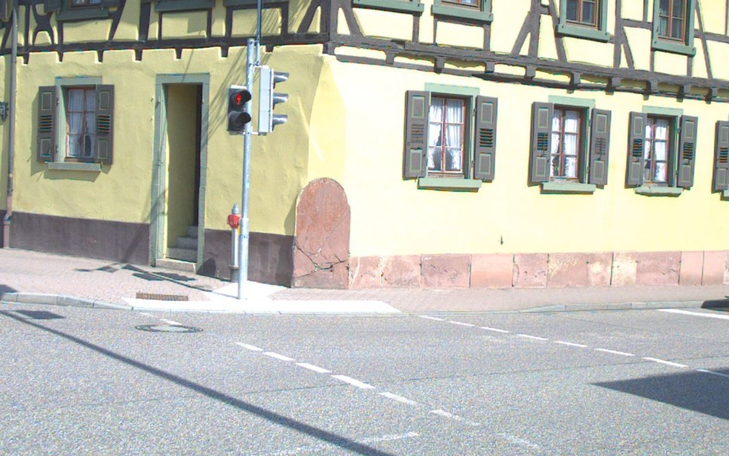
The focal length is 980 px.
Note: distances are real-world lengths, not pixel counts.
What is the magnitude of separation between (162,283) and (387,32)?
527 cm

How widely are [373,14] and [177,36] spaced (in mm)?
3642

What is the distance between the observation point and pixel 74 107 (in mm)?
19572

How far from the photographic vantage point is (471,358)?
9.95 m

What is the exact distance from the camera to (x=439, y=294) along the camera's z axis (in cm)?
1608

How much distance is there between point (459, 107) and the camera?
17.1 meters

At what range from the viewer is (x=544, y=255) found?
715 inches

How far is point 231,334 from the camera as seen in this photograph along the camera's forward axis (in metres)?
10.8

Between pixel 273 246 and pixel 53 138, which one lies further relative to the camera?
pixel 53 138

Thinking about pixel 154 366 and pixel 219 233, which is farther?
pixel 219 233

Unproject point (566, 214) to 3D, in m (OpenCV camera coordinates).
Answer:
(3.74, -0.24, 18.26)

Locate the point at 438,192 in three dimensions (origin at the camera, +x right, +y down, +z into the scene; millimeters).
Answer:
(1265, -584, 16685)

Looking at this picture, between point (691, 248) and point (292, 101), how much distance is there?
32.2 ft

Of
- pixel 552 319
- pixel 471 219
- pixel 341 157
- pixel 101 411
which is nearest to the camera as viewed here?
pixel 101 411

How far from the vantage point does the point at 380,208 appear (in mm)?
16025

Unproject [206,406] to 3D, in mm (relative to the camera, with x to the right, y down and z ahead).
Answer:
(-1133, 1220, 6994)

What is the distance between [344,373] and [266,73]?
9199 millimetres

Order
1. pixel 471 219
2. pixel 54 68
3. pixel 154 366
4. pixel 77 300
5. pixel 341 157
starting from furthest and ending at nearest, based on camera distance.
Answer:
pixel 54 68 → pixel 471 219 → pixel 341 157 → pixel 77 300 → pixel 154 366

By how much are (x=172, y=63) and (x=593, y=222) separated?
8.49m

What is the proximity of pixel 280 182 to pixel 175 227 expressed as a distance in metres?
2.61

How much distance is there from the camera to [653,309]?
1682cm

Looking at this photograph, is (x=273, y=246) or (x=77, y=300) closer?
(x=77, y=300)

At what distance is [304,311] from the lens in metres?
13.8
